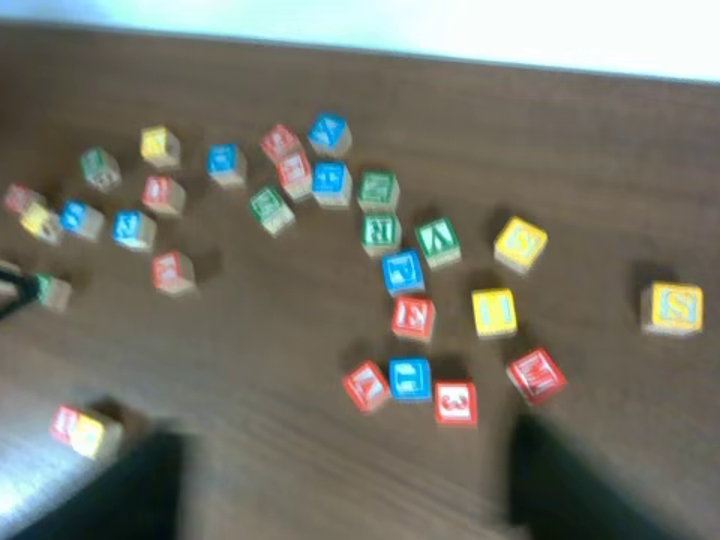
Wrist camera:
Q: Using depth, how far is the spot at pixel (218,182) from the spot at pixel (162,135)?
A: I'd say 87 millimetres.
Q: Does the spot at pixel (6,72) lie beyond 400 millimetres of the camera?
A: yes
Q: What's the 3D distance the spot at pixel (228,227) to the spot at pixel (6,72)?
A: About 484 millimetres.
